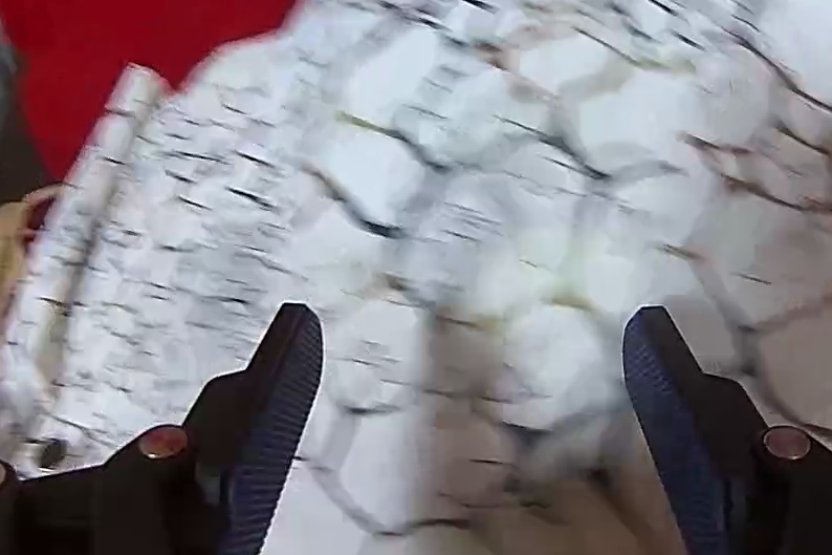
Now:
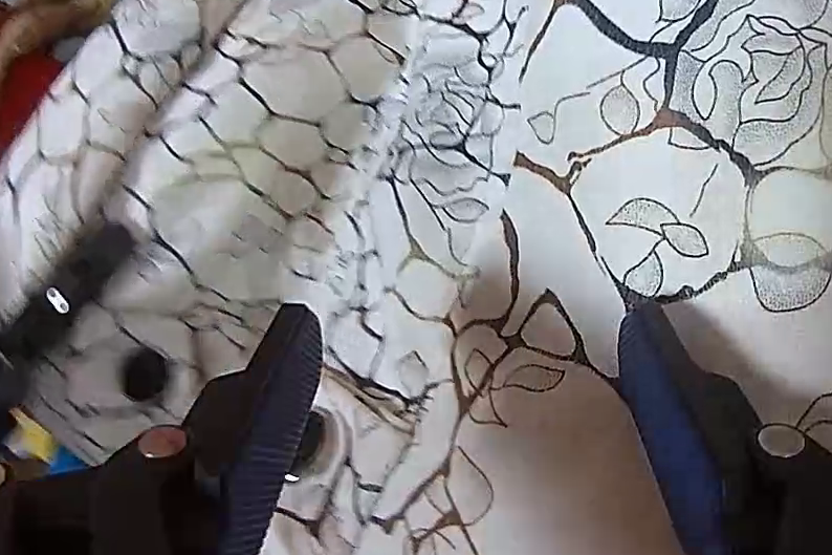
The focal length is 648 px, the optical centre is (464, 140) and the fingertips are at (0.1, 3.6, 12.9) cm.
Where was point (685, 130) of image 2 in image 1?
[399, 292]
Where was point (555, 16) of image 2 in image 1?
[312, 199]
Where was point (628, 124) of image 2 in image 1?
[357, 287]
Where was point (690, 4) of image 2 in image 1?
[408, 193]
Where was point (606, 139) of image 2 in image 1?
[343, 299]
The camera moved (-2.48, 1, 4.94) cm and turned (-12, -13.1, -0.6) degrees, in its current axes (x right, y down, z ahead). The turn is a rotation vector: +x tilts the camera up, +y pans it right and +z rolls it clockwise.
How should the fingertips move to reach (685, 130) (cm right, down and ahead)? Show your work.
In image 1: (399, 292)
Lens distortion: too large to triangulate
Depth by eye ≈ 13.1 cm
Right of the camera ≈ 4.7 cm
Down from the camera ≈ -0.2 cm
Offset = (right, down, depth) − fingertips = (4.7, -0.2, 13.1) − (0.1, 3.6, 12.9) = (4.6, -3.8, 0.2) cm
Would closing now pinch that exact spot? no
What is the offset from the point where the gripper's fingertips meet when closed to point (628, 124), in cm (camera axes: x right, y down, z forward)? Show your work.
In image 1: (357, 287)
Lens distortion: small
Without the rotation = (357, 287) rotated by (12, 13.1, 0.6) degrees = (507, 147)
Parallax in x = 507 − 628 = -121 px
Pixels from centre = 507 − 464 = 43 px
Depth = (focal length × move right − pixels from centre × move ahead) ÷ parallax = (648 × (-2.48) − 43 × 4.94) ÷ (-121) = (-1607.04 − 212.42) ÷ (-121) = -1819.46 ÷ (-121) = 15.0 cm
Right of the camera = (x − centre x) × depth ÷ focal length = (628 − 464) × 15.0 ÷ 648 = 3.8 cm
Down from the camera = (y − centre y) × depth ÷ focal length = (124 − 140) × 15.0 ÷ 648 = -0.4 cm
Offset = (right, down, depth) − fingertips = (3.8, -0.4, 15.0) − (0.1, 3.6, 12.9) = (3.7, -4.0, 2.1) cm
Would closing now pinch that exact spot? no
